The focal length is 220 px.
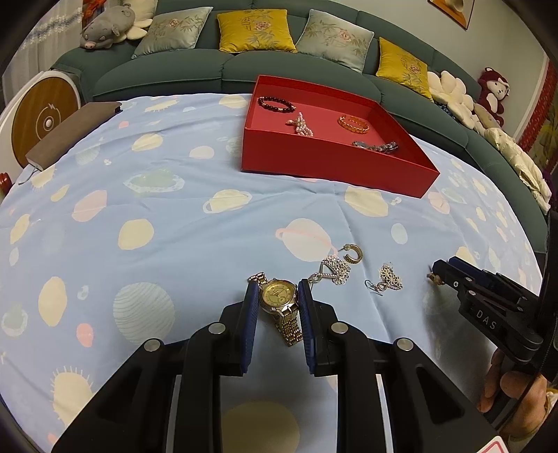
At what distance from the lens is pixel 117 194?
0.171 meters

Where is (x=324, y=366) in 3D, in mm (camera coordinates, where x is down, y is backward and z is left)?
(43, -60, -15)

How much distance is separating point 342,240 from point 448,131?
3.967ft

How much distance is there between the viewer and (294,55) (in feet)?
2.590

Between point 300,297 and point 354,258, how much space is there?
8.5 cm

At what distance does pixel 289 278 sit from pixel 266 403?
0.090m

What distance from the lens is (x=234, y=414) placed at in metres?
0.093

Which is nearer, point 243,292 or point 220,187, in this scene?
point 243,292

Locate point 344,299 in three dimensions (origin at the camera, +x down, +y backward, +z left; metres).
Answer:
(0.048, -0.151, -0.048)

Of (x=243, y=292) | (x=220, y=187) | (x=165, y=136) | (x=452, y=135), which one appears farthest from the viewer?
(x=452, y=135)

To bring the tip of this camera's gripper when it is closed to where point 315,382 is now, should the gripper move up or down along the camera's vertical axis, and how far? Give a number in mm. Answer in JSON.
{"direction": "down", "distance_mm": 60}

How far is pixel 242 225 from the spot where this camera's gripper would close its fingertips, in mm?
68

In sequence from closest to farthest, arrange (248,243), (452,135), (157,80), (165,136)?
1. (248,243)
2. (165,136)
3. (157,80)
4. (452,135)

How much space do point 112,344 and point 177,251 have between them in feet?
0.288

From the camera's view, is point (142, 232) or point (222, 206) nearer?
point (142, 232)

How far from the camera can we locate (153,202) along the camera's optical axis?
17.3 cm

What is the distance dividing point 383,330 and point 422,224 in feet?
0.486

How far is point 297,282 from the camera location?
0.154m

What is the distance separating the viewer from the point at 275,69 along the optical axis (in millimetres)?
691

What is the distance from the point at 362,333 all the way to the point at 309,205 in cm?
14.7

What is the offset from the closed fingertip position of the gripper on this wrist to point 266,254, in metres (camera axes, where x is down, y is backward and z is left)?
(-0.019, -0.033, 0.010)

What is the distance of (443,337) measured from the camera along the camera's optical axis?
0.139 m

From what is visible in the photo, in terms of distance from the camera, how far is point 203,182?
19.8 centimetres

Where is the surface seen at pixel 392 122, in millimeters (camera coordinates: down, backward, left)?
(-193, -302, -194)

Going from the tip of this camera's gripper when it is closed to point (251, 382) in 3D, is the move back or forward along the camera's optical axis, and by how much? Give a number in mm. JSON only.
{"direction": "back", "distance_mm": 22}

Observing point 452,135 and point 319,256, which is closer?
point 319,256

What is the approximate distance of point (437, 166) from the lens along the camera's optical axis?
0.338 metres
